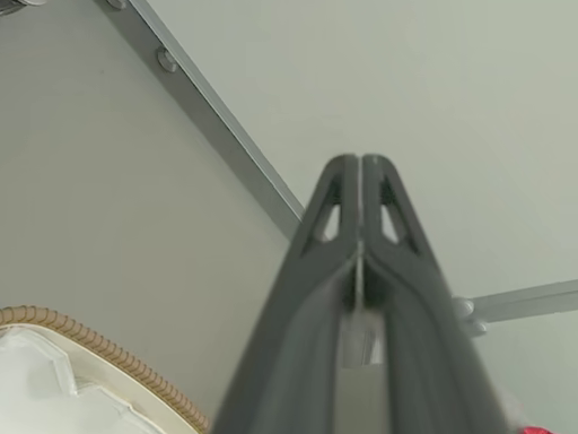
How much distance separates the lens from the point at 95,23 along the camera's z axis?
2.249 feet

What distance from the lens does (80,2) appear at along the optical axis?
0.671 m

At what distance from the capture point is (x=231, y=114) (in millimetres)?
746

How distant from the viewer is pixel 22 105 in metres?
0.585

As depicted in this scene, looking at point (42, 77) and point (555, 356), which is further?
point (555, 356)

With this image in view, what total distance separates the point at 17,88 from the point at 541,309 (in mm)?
810

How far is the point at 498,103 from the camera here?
0.633 m

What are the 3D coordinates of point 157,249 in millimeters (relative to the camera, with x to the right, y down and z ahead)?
(-157, 37, 698)

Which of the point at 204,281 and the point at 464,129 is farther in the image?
the point at 204,281

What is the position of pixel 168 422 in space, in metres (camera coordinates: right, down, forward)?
(-0.098, 0.169, 0.496)

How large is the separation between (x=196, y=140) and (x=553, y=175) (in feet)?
1.622

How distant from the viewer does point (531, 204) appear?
73.5 cm

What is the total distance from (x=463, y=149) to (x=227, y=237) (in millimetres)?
353

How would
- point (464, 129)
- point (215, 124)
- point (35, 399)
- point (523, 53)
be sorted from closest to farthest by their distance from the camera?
point (35, 399) → point (523, 53) → point (464, 129) → point (215, 124)

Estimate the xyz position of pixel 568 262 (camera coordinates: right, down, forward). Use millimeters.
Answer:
(419, 70, 799)

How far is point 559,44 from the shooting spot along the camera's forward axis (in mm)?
561

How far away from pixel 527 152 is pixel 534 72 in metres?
0.119

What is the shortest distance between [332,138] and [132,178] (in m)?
0.258

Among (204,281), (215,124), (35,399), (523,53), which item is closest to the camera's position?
(35,399)

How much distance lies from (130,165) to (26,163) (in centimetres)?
13.2

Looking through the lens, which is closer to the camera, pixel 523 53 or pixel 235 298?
pixel 523 53

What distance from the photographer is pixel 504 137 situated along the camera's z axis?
66.6 centimetres

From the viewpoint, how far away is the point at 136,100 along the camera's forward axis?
0.719 m
